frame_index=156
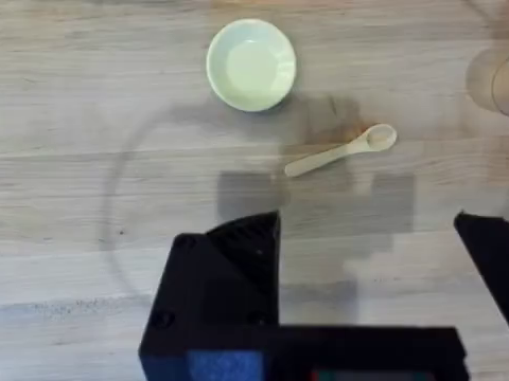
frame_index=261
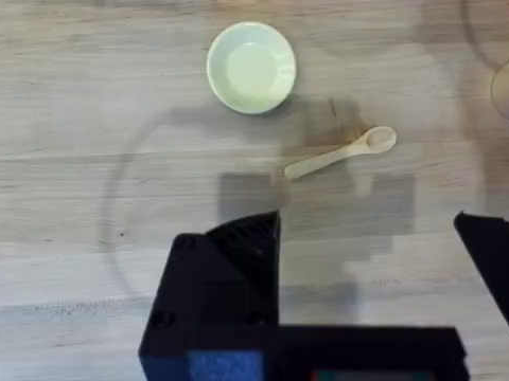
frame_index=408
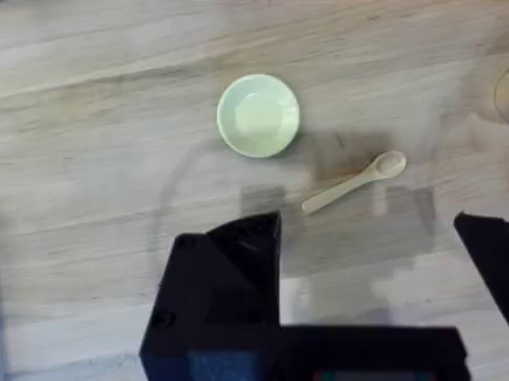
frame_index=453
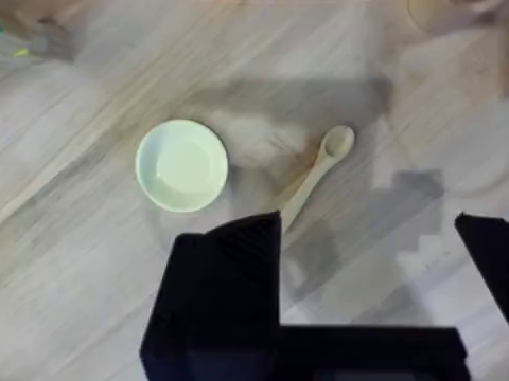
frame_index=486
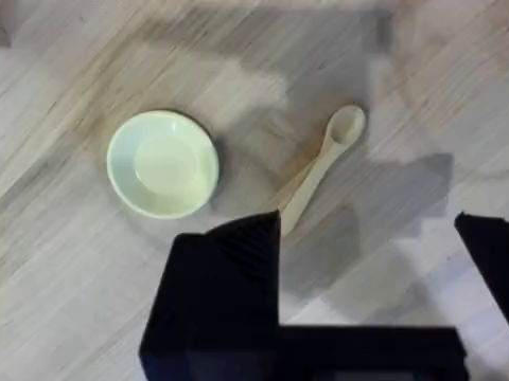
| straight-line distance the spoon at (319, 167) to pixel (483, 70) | 13.8 cm. |
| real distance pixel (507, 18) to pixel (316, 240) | 21.1 cm. |
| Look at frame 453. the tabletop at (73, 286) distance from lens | 37.4 cm. |
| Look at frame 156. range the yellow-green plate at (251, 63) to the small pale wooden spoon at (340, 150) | 11.5 cm. |
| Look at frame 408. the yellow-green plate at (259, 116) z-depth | 38.1 cm. |
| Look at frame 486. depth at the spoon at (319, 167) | 28.7 cm. |
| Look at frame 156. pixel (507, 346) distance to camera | 38.7 cm. |
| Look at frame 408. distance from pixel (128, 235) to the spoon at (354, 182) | 23.3 cm. |
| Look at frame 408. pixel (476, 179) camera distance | 36.7 cm. |
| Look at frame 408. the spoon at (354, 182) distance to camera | 37.3 cm. |
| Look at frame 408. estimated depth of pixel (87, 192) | 40.4 cm. |
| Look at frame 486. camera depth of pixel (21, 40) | 27.6 cm. |
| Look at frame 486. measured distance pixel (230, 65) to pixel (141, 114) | 7.1 cm. |
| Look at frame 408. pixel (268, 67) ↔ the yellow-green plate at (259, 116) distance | 5.0 cm. |
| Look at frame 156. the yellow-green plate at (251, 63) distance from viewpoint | 35.4 cm. |
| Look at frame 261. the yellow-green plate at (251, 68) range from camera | 35.6 cm. |
